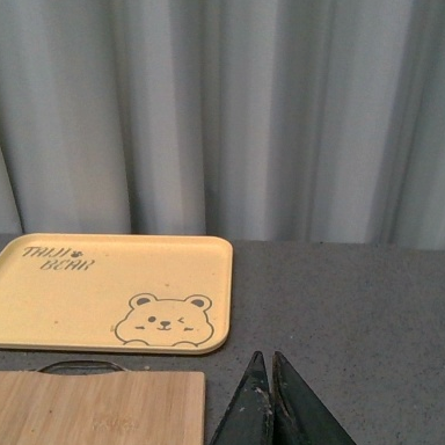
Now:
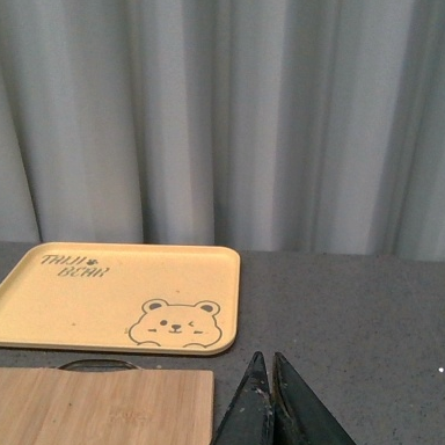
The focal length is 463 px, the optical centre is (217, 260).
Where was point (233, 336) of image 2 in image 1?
[226, 333]
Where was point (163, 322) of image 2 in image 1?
[152, 319]
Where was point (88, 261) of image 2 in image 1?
[73, 253]
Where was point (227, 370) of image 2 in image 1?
[220, 370]
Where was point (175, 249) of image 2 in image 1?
[164, 240]
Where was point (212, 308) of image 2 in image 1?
[203, 303]
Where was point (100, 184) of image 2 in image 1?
[83, 172]
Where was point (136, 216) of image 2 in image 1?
[123, 206]
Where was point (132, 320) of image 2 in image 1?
[119, 317]
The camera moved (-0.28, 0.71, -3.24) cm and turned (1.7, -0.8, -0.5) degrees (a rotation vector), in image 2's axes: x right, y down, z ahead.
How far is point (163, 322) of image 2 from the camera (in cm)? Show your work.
In image 1: (152, 319)
Lens distortion: small
Without the rotation = (152, 319) rotated by (-1.7, 0.8, 0.5) degrees = (158, 332)
Disparity in y = 332 − 322 = 10 px
Pixels from centre = 332 − 260 = 72 px
Depth = (focal length × move down − pixels from centre × move ahead) ÷ disparity = (463 × 0.71 − 72 × (-3.24)) ÷ 10 = (328.73 − (-233.28)) ÷ 10 = 562.01 ÷ 10 = 56.2 cm
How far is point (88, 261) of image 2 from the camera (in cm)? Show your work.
In image 1: (73, 253)
Lens distortion: small
Without the rotation = (73, 253) rotated by (-1.7, 0.8, 0.5) degrees = (80, 266)
Disparity in x = 80 − 88 = -8 px, too small to triangulate
Depth ≈ 67.9 cm
